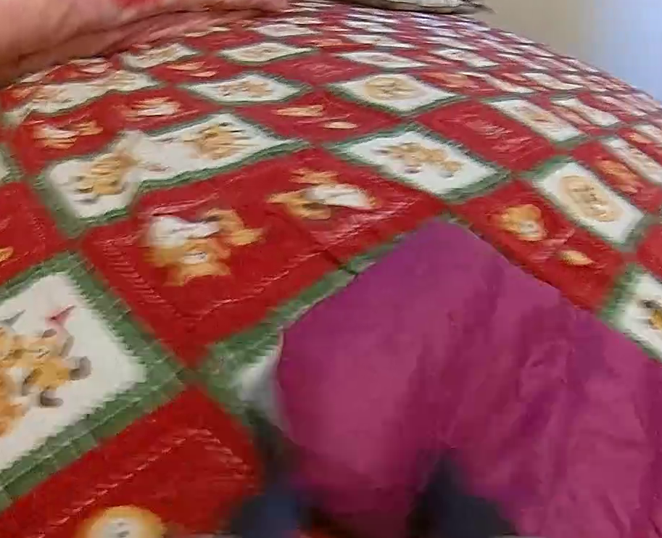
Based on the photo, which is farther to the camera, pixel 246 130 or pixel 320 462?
pixel 246 130

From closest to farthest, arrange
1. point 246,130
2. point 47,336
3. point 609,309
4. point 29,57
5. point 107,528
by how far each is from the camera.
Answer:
point 107,528, point 47,336, point 609,309, point 246,130, point 29,57

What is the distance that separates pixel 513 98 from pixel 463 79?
63 mm

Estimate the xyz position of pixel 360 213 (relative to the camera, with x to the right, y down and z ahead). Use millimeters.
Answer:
(14, -27, 220)

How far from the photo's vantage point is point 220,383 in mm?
134

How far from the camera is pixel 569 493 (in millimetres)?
94

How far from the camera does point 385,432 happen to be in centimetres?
9.5

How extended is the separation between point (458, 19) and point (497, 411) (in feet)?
3.921

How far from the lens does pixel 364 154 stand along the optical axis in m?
0.275

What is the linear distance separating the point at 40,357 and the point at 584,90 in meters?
0.755

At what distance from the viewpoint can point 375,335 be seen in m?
0.112

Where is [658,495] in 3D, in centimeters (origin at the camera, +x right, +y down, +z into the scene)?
(9.5, 6.2, 9.2)

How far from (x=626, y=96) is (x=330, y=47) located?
0.602 meters

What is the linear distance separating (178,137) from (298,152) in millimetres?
83

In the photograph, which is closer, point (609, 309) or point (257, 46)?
point (609, 309)

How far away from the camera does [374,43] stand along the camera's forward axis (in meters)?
0.563

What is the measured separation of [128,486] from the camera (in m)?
0.103

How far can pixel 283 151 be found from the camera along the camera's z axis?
0.875ft

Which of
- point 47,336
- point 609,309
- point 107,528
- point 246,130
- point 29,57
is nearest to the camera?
point 107,528

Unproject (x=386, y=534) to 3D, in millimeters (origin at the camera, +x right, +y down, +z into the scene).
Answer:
(12, 61, 90)

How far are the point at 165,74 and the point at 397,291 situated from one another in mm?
392

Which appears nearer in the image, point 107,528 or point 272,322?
point 107,528

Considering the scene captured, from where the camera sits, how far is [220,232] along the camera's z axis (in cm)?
19.6
